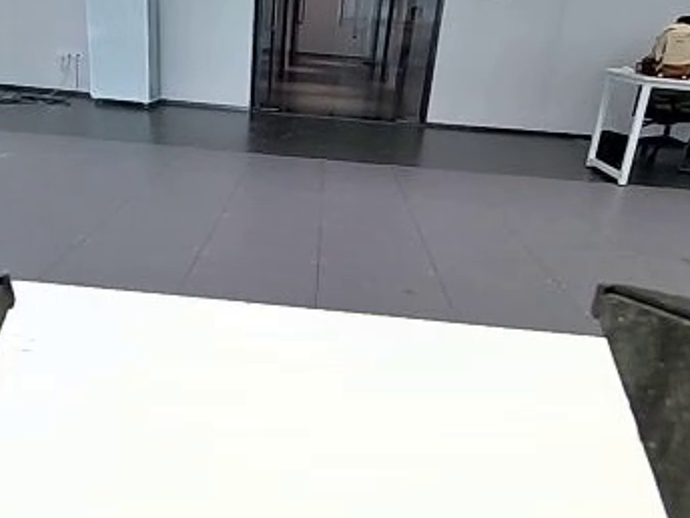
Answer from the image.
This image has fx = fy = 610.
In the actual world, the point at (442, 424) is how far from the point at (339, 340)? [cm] About 10.2 centimeters, straight-line.
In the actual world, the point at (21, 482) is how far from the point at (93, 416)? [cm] About 5.3 centimeters, straight-line.
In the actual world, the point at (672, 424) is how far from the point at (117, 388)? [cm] About 31.2 centimeters, straight-line.
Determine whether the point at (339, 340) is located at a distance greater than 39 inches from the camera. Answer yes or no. No.
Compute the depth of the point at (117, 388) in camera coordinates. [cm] I'd estimate 33.7 centimeters.
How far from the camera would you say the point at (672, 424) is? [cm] Its depth is about 8.1 centimeters.
